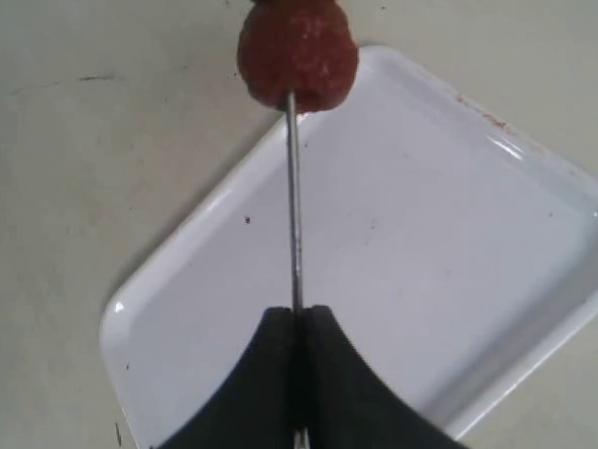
Query: Range to the spot at 201,105?
Result: Around 37.1 centimetres
Query: In this picture, how far from the camera is the spot at 271,349?
Result: Around 9.5 centimetres
Query: Less than 22 centimetres between the lens and the spot at 85,59? (Y/N)
Result: N
Query: Who is nearer to the camera, the spot at 545,239 or the spot at 210,326?
Result: The spot at 545,239
Query: How far is the spot at 166,95 from where the picture was taken?
Result: Around 39.3 centimetres
Query: Tell me if the spot at 126,103 is beyond 90 centimetres from the camera. (Y/N)
Result: N
